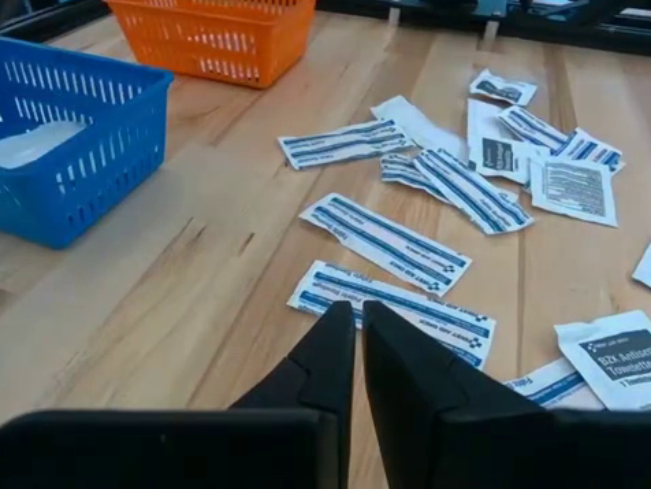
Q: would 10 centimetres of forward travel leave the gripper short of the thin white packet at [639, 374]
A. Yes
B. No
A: B
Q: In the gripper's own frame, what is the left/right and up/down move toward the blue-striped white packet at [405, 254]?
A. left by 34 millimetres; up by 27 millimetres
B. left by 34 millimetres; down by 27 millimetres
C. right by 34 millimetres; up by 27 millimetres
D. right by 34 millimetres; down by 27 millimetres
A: D
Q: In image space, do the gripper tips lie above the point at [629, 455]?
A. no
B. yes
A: B
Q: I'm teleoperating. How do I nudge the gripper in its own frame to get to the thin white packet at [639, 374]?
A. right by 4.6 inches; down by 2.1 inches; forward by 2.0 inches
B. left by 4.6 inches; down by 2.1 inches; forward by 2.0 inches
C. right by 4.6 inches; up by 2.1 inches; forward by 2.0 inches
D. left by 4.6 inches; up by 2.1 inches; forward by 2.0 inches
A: A
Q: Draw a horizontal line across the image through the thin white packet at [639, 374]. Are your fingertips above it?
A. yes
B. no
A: A
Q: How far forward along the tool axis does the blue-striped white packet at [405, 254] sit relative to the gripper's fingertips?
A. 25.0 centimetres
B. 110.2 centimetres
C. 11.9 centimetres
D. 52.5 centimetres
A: C
